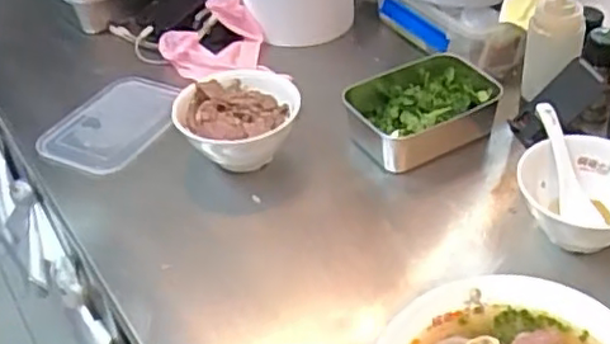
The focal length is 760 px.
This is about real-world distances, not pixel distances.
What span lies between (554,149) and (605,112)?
16.6 cm

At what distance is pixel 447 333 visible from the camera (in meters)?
0.645

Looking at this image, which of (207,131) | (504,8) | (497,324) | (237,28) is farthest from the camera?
(237,28)

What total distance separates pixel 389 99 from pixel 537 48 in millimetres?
196

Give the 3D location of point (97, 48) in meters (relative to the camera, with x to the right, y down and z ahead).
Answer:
(-0.319, -0.191, 1.224)

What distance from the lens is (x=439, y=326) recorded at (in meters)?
0.647

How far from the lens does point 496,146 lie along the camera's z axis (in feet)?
3.079

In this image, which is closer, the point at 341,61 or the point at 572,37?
the point at 572,37

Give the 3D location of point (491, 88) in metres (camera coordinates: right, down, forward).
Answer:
(0.241, -0.108, 0.966)

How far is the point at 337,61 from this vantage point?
1117 millimetres

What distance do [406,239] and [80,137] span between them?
1.404 feet

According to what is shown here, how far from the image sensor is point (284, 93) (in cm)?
93.8

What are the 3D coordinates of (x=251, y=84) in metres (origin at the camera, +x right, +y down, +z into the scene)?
(-0.064, -0.107, 0.947)

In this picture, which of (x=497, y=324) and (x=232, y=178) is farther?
(x=232, y=178)

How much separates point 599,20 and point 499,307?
0.508 m

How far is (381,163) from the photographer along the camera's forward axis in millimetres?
905

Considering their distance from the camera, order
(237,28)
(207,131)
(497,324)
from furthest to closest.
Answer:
(237,28) → (207,131) → (497,324)

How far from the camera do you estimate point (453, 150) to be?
3.055ft

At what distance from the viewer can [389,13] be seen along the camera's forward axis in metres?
1.166

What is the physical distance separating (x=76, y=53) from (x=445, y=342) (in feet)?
2.790

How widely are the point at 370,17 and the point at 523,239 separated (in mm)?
543

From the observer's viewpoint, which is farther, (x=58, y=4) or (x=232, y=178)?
(x=58, y=4)

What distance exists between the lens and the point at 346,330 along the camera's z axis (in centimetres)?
73.4
